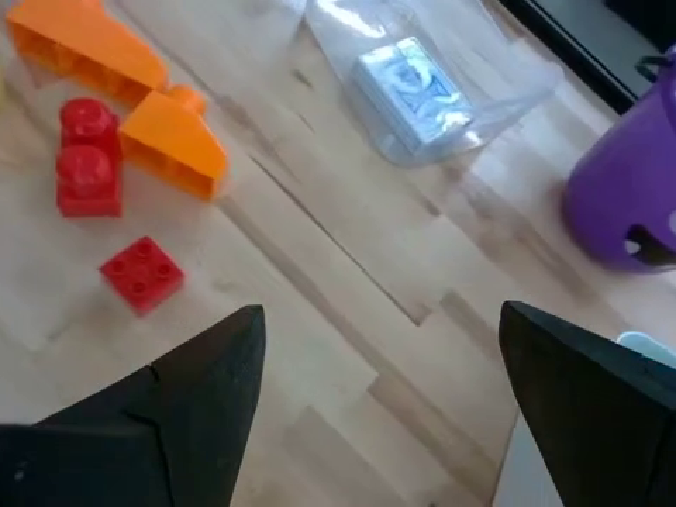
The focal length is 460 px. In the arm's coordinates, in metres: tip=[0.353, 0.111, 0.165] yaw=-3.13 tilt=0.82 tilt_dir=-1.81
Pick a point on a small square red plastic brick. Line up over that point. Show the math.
Small square red plastic brick: at (144, 275)
Spot straight below the gripper: (289, 404)
Offset right in the image ≈ -0.086 m
Offset up in the image ≈ 0.062 m
Image right, in the arm's axes = (cos(yaw), sin(yaw)) = (cos(-3.13), sin(-3.13)) = (-1.000, -0.012)
Image up, in the arm's axes = (-sin(yaw), cos(yaw)) = (0.012, -1.000)
Move = offset right · image right + offset up · image up = -0.086 · (-1.000, -0.012) + 0.062 · (0.012, -1.000) = (0.087, -0.061) m
Goal = tip + move = (0.353, 0.111) + (0.087, -0.061) = (0.440, 0.050) m
Distance to move = √(0.087² + (-0.061)²) = 0.106 m
Lined up before moving (within 0.02 m)? 0.106 ≥ 0.02, so no
